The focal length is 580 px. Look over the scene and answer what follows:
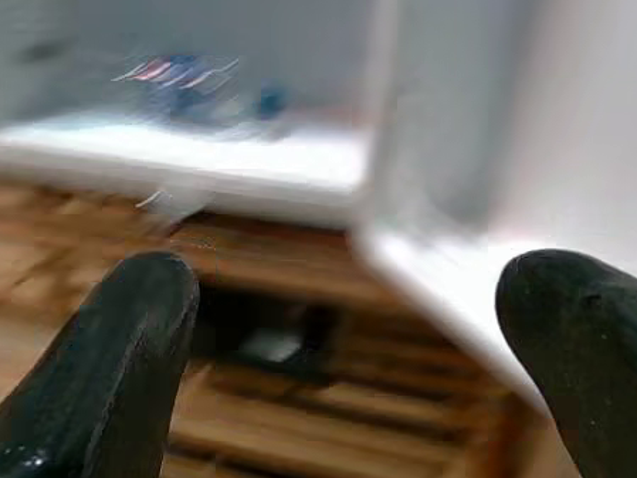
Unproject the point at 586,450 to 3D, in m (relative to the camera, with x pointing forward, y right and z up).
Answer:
(0.082, 0.038, -0.030)

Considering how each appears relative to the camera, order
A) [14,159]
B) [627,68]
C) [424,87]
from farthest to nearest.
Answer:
[14,159]
[424,87]
[627,68]

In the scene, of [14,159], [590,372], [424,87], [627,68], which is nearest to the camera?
[590,372]

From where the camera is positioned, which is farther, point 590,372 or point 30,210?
point 30,210

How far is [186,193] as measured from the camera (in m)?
0.459

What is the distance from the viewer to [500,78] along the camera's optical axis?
0.271 m

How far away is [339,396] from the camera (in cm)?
54.3

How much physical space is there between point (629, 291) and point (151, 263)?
0.069 m

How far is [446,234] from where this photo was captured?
28.6 cm

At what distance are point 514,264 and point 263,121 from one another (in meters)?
0.433

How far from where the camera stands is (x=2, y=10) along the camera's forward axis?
479 mm

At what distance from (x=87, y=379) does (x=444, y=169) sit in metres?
0.244

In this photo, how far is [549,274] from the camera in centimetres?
8.7

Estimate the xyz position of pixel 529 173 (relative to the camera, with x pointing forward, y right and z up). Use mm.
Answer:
(277, 101, 31)

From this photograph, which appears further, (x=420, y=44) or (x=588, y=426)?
(x=420, y=44)

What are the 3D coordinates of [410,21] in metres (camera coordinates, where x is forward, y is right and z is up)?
(0.254, 0.041, 0.097)

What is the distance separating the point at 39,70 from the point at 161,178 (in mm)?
187

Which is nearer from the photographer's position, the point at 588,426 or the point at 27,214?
the point at 588,426

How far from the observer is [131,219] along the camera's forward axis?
1.533 ft

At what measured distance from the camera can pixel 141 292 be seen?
80 millimetres

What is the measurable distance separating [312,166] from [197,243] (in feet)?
0.359

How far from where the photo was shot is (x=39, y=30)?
522 millimetres

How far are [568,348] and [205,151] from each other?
0.429 meters
